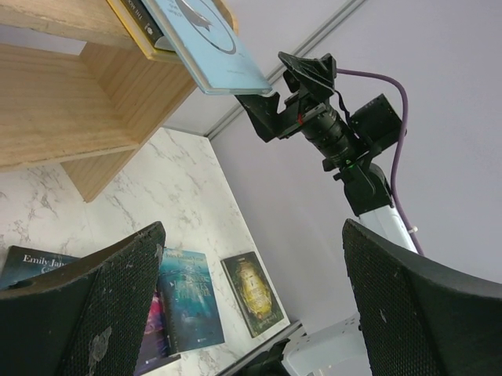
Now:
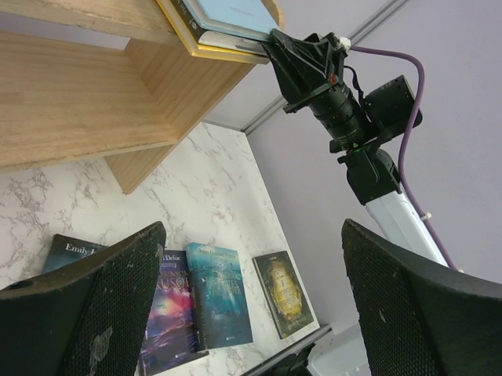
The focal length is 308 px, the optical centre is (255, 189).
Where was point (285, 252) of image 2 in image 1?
[253, 253]
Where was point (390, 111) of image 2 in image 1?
moved
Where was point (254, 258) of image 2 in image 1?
[222, 260]
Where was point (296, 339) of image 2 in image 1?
[268, 337]
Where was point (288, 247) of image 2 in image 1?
[255, 248]
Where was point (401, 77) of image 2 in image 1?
moved
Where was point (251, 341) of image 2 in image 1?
[223, 341]
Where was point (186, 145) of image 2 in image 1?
[148, 151]
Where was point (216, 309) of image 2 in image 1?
[186, 312]
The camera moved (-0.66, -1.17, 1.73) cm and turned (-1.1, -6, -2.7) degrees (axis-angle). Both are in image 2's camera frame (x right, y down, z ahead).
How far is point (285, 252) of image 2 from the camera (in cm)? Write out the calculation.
Same point in image 1: (253, 253)
Lens distortion: small
Without the rotation = (253, 253) rotated by (1.1, 6, 2.7) degrees = (282, 248)
Parallax in y = 248 - 252 = -4 px, too small to triangulate
Estimated depth ~ 94.0 cm
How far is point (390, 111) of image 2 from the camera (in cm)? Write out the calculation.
Same point in image 1: it moved, so can't triangulate
Estimated depth ~ 40.4 cm
